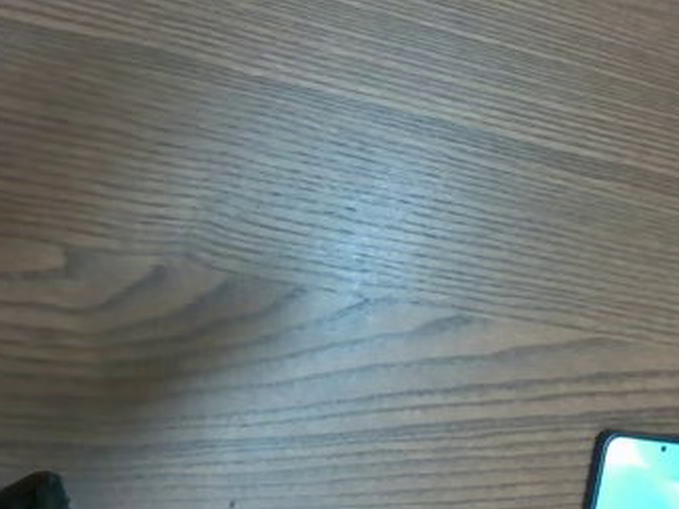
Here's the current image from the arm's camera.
> From this vantage point, how far off is the point at (160, 494)? (in mm) Leave out the unit.
289
> Give the depth of the point at (426, 76) relative to the camera. (in mm) Leave out the unit.
310
> If I'm looking through this camera, how far away is the point at (632, 20)? (in mm) Leave out the unit.
334
